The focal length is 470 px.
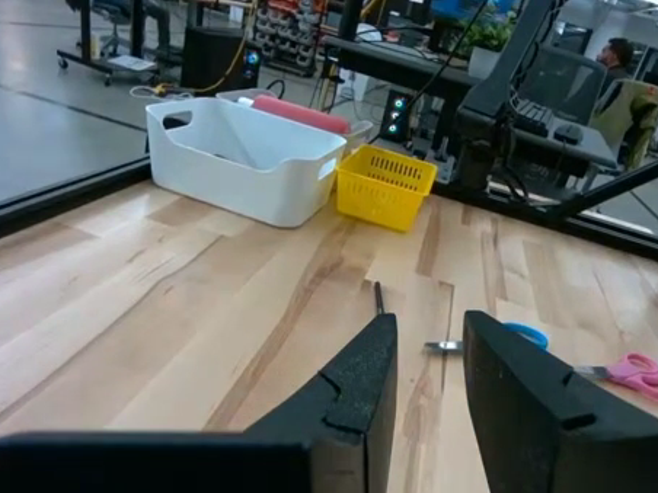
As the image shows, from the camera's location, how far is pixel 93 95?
3.968m

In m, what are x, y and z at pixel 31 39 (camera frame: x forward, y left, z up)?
(4.893, 2.841, 1.991)

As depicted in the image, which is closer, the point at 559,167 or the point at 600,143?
the point at 559,167

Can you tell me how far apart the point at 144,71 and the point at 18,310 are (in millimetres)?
4490

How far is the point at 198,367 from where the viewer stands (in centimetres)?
31.7

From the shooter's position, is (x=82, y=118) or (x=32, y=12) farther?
(x=32, y=12)

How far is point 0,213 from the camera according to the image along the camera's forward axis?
407mm

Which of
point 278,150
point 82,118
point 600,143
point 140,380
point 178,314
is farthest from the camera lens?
point 82,118

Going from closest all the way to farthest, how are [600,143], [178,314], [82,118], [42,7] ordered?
[178,314], [600,143], [82,118], [42,7]

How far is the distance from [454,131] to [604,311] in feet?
1.128

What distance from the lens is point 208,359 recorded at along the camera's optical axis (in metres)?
0.323

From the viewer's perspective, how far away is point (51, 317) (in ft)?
1.096

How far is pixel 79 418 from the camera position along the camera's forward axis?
26.8 cm

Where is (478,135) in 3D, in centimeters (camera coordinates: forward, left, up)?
(67.3, -22.0, 16.3)

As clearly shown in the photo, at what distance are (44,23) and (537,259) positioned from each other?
6.190m

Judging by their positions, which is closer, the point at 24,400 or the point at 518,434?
the point at 518,434

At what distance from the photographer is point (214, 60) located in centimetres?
416.8

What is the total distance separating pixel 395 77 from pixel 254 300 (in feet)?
3.107

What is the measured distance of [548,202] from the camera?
2.351 feet

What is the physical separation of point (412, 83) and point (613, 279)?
0.758 m

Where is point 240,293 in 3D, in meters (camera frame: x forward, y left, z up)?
(0.399, 0.071, -0.038)

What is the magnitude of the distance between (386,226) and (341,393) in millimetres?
514

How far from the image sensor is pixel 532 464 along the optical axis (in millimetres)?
64
